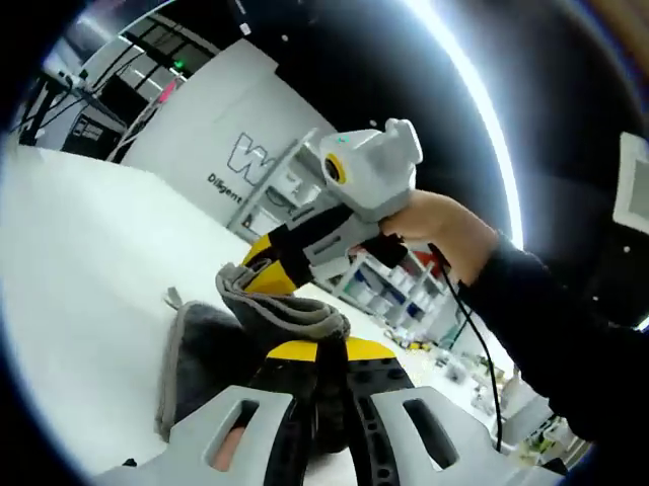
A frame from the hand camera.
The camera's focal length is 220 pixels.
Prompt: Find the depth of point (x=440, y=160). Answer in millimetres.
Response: 2375

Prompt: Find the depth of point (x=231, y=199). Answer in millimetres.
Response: 2456

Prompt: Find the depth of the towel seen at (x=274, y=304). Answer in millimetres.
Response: 131

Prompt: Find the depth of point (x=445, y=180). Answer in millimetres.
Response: 2626

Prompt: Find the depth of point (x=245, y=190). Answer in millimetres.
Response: 2517

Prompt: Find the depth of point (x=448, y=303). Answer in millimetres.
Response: 5135

